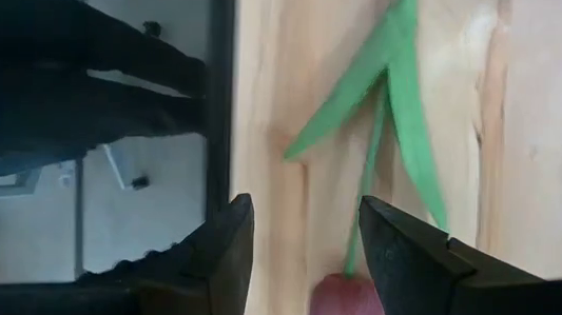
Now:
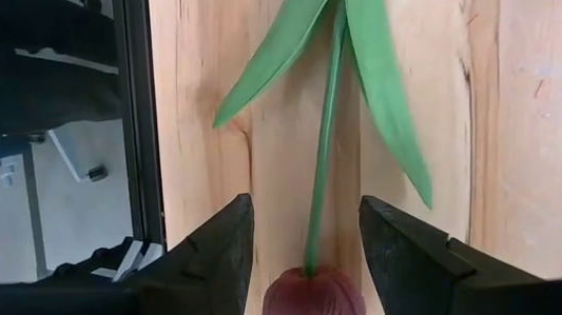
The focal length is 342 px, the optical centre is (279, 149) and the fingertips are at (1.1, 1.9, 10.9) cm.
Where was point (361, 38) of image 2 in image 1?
[398, 105]
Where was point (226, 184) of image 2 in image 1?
[284, 206]
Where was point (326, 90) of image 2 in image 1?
[370, 138]
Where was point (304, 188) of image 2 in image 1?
[347, 213]
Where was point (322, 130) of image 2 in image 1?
[365, 168]
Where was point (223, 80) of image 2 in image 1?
[289, 124]
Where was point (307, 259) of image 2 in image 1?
[346, 266]
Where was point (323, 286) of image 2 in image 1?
[358, 286]
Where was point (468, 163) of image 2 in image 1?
[476, 201]
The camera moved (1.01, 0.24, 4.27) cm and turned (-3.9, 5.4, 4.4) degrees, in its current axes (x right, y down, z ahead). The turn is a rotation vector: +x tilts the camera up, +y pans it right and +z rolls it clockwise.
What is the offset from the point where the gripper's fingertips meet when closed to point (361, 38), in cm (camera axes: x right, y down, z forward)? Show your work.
Match in image 1: (398, 105)
Lens distortion: small
With the camera's turn undone = (398, 105) rotated by (3.9, -5.4, -4.4) degrees = (360, 75)
Shift in y = 75 - 38 = 37 px
Pixels from centre = 75 - 149 = -74 px
Depth = (focal length · move down - pixels from centre · move ahead) / shift = (342 · 0.24 - (-74) · 4.27) / 37 = (82.08 - (-315.98)) / 37 = 398.06 / 37 = 10.8 cm
Right of the camera = (x - centre x) · depth / focal length = (361 - 279) · 10.8 / 342 = 2.6 cm
Down from the camera = (y - centre y) · depth / focal length = (38 - 149) · 10.8 / 342 = -3.5 cm
Offset = (right, down, depth) - fingertips = (2.6, -3.5, 10.8) - (1.1, 1.9, 10.9) = (1.5, -5.4, -0.1) cm
Is that point where the fingertips would close? no
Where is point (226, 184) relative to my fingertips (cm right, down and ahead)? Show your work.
Match in image 1: (284, 206)
Lens distortion: small
With the camera's turn undone = (284, 206) rotated by (3.9, -5.4, -4.4) degrees = (255, 183)
Shift in x = 255 - 226 = 29 px
Pixels from centre = 255 - 279 = -24 px
Depth = (focal length · move right - pixels from centre · move ahead) / shift = (342 · 1.01 - (-24) · 4.27) / 29 = (345.42 - (-102.48)) / 29 = 447.9 / 29 = 15.4 cm
Right of the camera = (x - centre x) · depth / focal length = (226 - 279) · 15.4 / 342 = -2.4 cm
Down from the camera = (y - centre y) · depth / focal length = (184 - 149) · 15.4 / 342 = 1.6 cm
Offset = (right, down, depth) - fingertips = (-2.4, 1.6, 15.4) - (1.1, 1.9, 10.9) = (-3.5, -0.3, 4.5) cm
Is that point where the fingertips would close? no
